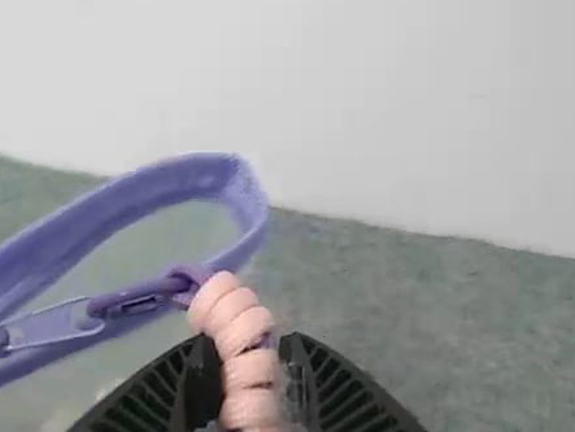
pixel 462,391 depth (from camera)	14.5 in
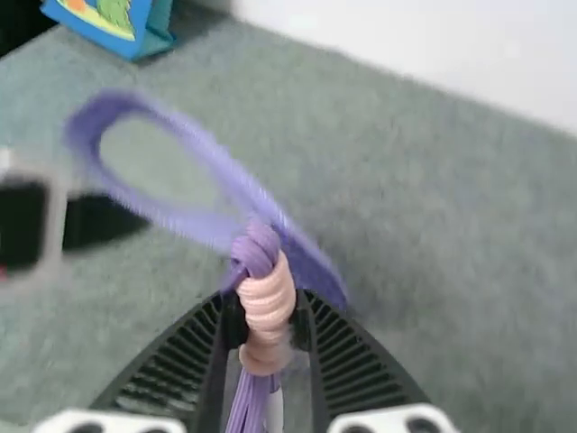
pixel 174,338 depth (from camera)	3.8 in
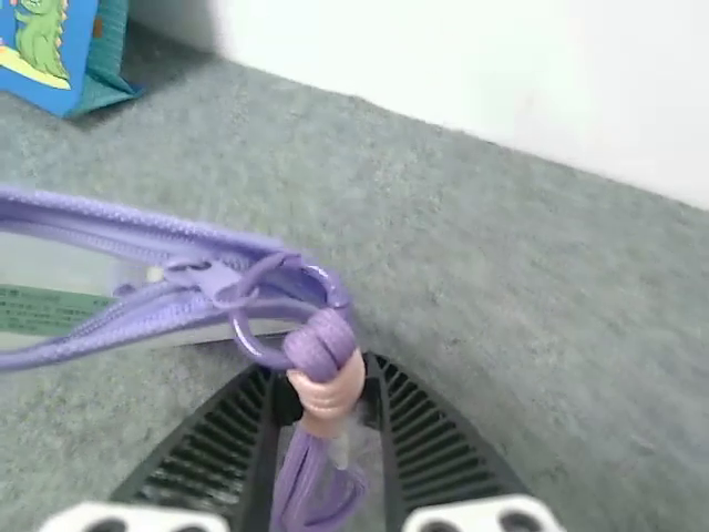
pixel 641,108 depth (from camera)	13.8 in
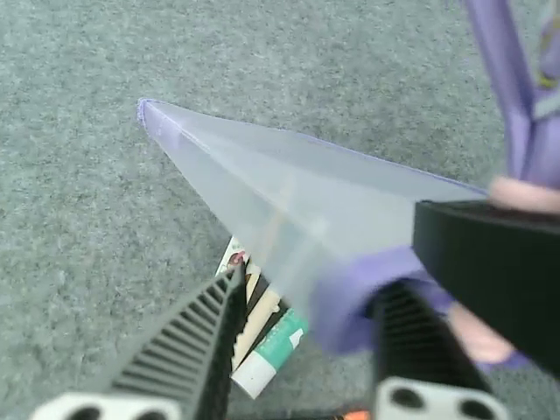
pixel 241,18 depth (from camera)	14.2 in
